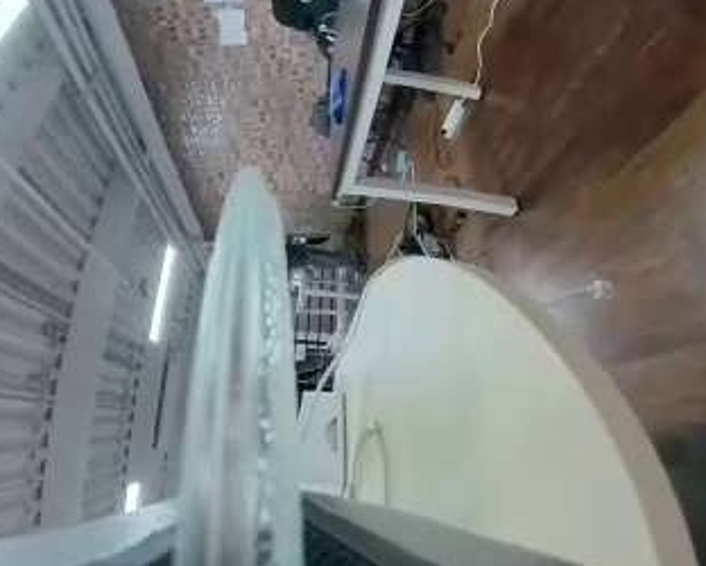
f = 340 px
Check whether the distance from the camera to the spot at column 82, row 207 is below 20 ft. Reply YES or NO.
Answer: YES.
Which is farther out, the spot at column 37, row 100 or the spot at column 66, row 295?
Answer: The spot at column 66, row 295, by depth.
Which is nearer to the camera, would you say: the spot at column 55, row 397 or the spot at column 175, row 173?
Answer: The spot at column 55, row 397 sits closer.
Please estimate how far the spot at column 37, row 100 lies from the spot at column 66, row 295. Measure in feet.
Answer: Roughly 5.3 ft.
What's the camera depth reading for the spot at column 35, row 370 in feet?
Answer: Close to 6.0 ft.
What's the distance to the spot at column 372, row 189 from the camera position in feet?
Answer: Estimated at 3.8 ft.
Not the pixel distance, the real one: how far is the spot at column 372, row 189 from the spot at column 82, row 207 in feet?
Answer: Around 9.2 ft.
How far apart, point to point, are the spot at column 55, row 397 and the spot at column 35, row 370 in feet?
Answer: Just about 1.2 ft.
